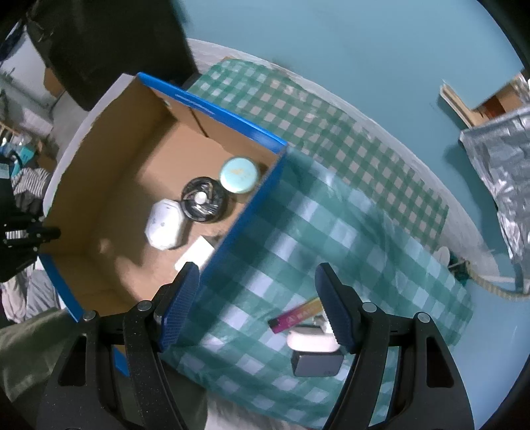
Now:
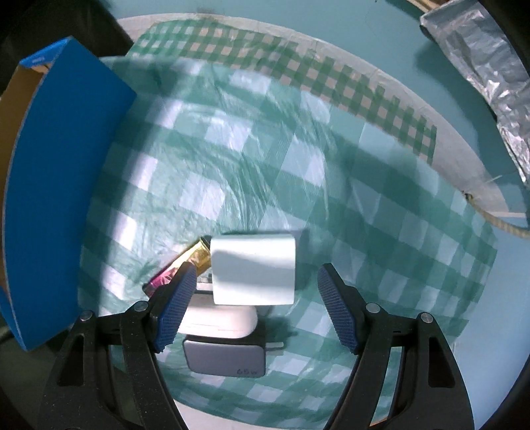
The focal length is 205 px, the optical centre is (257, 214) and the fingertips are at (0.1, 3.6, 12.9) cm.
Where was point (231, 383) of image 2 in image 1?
[300, 386]
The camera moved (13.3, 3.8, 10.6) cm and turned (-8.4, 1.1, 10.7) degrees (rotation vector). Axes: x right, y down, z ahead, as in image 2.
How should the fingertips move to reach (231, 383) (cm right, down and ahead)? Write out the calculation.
In image 1: (300, 386)
Lens distortion: too large to triangulate
Depth by eye ≈ 16.3 cm
Right of the camera ≈ -2.7 cm
Down from the camera ≈ 18.3 cm
Offset = (right, down, depth) − fingertips = (-2.7, 18.3, 16.3) − (0.1, 3.6, 12.9) = (-2.8, 14.7, 3.4) cm
Is that point where the fingertips would close? no
